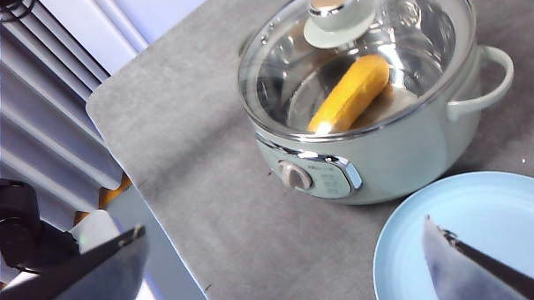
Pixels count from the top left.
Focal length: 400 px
What is the separation between the fingertips and the plate at (503, 218) in cm? Roughly is fine.
The plate at (503, 218) is 32cm away.

